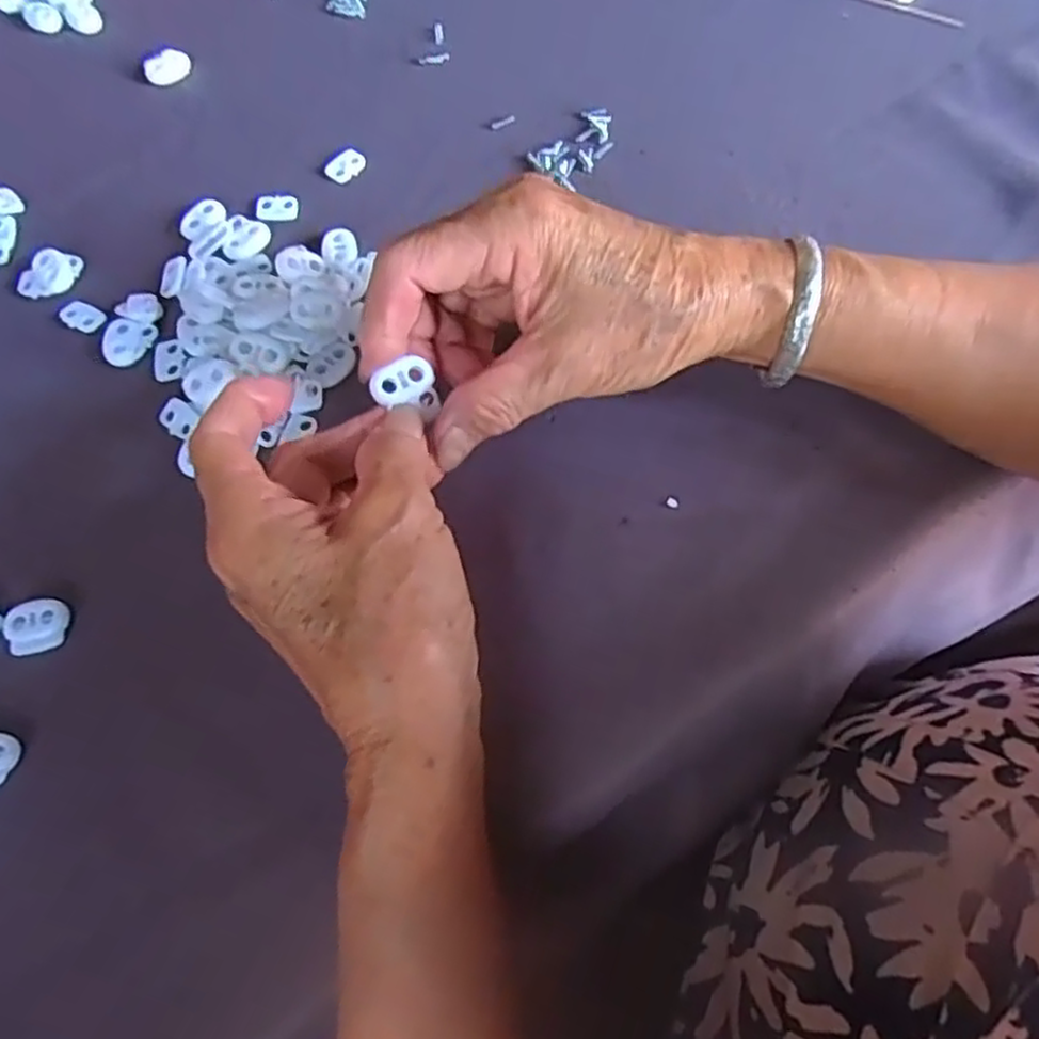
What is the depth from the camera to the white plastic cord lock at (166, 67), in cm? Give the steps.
Edges: (141, 67), (192, 67)
Physical size parallel to the image plane ≈ 2.6 cm
Size in the image = 192 - 141 = 51 px
Focal length ≈ 810 px
Depth = focal length × physical size / size in the image = 810 × 2.6 / 51 = 41.3 cm
